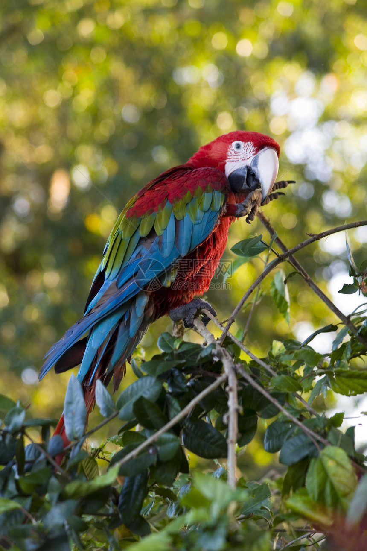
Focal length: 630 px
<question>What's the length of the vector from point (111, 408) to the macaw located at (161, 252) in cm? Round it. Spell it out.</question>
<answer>Thirty-seven centimetres.</answer>
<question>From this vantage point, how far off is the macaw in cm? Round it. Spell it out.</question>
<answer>Ninety-three centimetres.</answer>
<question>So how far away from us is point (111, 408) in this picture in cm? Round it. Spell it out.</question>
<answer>Sixty centimetres.</answer>
